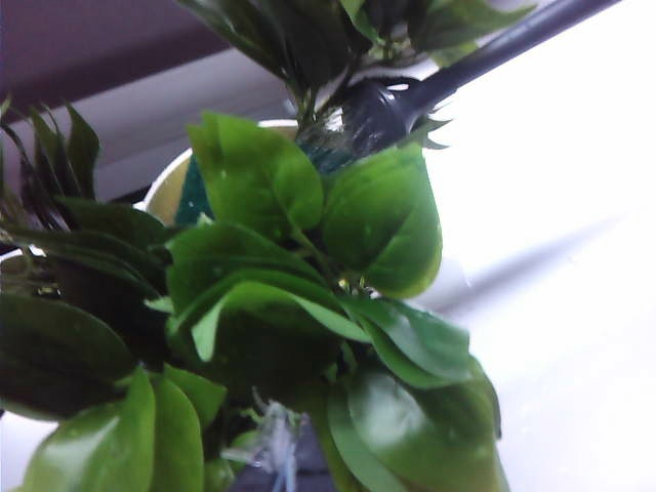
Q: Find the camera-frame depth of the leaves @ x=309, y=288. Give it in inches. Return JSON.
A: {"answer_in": 5.5}
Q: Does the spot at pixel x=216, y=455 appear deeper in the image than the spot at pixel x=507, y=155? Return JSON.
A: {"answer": false}
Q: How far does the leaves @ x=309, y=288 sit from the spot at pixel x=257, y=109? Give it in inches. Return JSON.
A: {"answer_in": 16.5}
